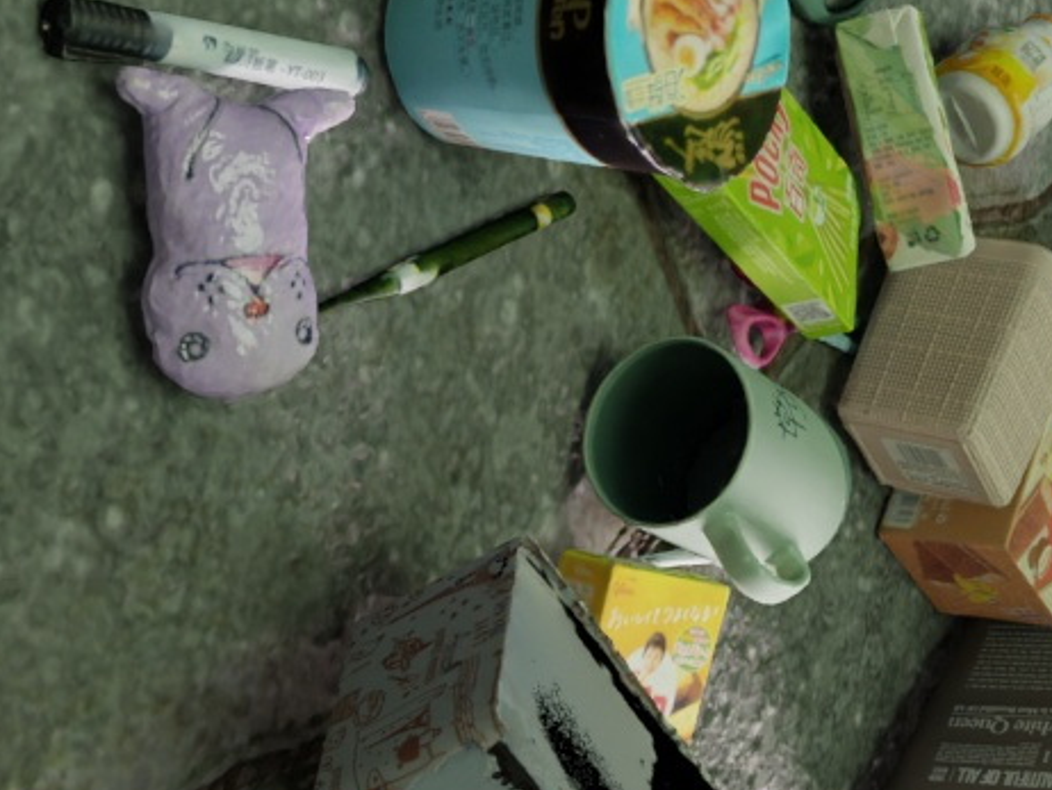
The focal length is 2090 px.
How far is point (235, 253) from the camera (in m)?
0.668
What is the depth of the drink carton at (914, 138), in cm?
101.2
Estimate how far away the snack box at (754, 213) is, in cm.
94.0
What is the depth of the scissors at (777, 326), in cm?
100.6
